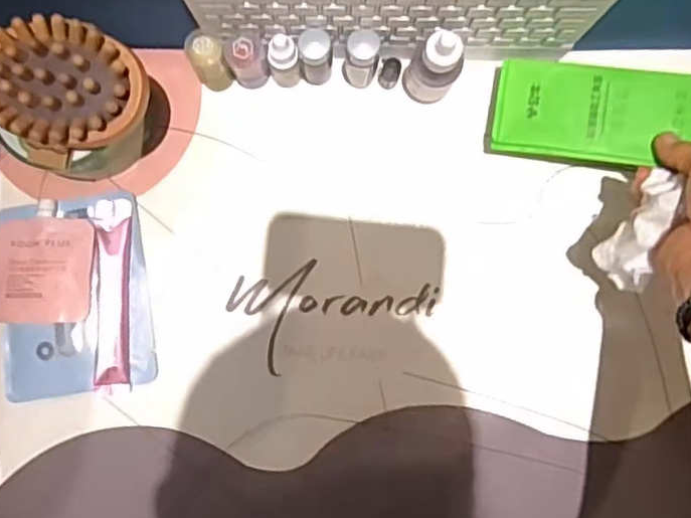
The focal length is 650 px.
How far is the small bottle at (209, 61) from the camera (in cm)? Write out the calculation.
Opposite edges: (193, 30), (225, 90)
Physical size ≈ 4.7 cm
Apparent size = √((225 - 193)² + (90 - 30)²) = 68 px
Distance = focal length · physical size / apparent size = 650 · 4.7 / 68 = 44.9 cm
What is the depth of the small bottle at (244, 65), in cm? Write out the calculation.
Opposite edges: (238, 35), (258, 88)
Physical size ≈ 3.9 cm
Apparent size = √((258 - 238)² + (88 - 35)²) = 57 px
Distance = focal length · physical size / apparent size = 650 · 3.9 / 57 = 44.5 cm
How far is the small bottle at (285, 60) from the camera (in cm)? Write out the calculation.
Opposite edges: (279, 32), (286, 87)
Physical size ≈ 3.8 cm
Apparent size = √((286 - 279)² + (87 - 32)²) = 55 px
Distance = focal length · physical size / apparent size = 650 · 3.8 / 55 = 44.9 cm
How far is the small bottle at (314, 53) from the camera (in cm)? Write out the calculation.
Opposite edges: (312, 27), (319, 84)
Physical size ≈ 3.9 cm
Apparent size = √((319 - 312)² + (84 - 27)²) = 57 px
Distance = focal length · physical size / apparent size = 650 · 3.9 / 57 = 44.5 cm
